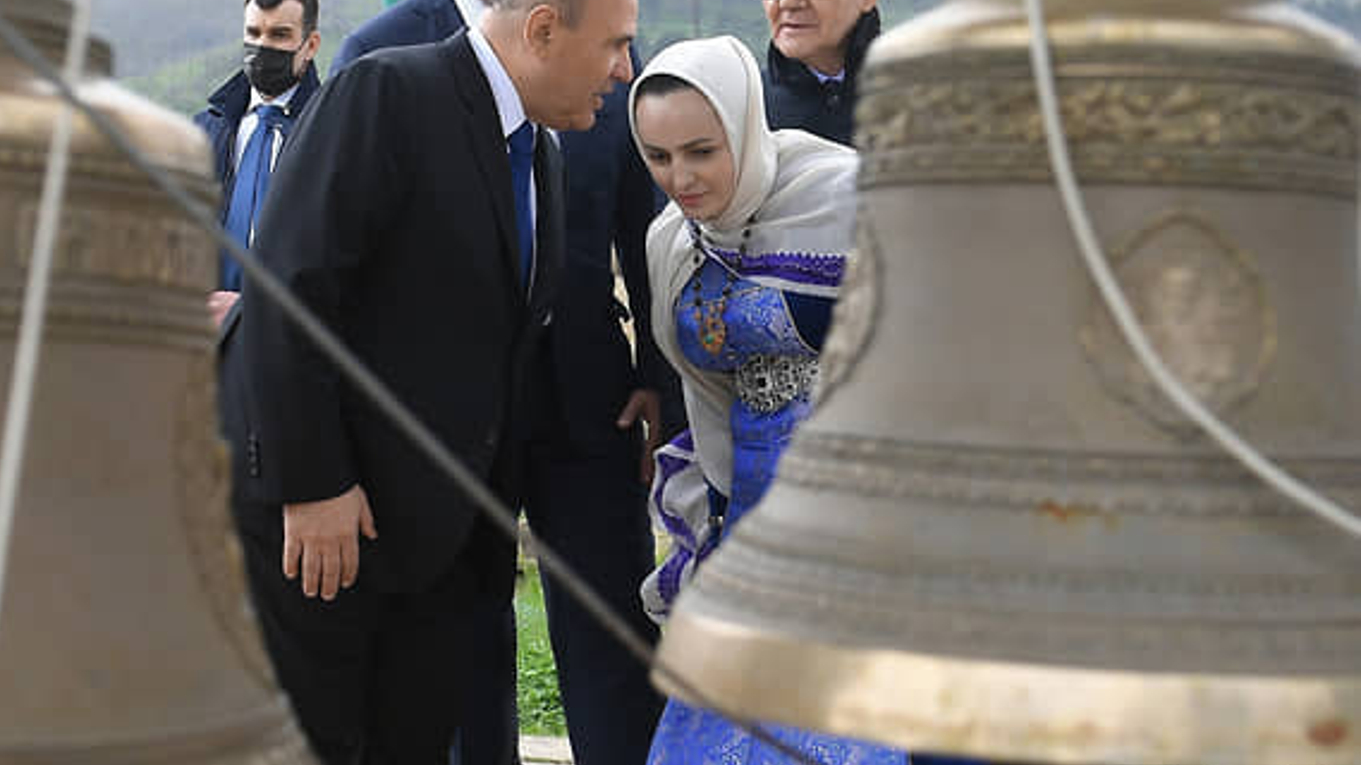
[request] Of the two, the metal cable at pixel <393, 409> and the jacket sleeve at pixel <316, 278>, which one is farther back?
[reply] Farther: the jacket sleeve
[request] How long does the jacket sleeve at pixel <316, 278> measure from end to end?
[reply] I make the jacket sleeve at pixel <316, 278> about 58.6 cm.
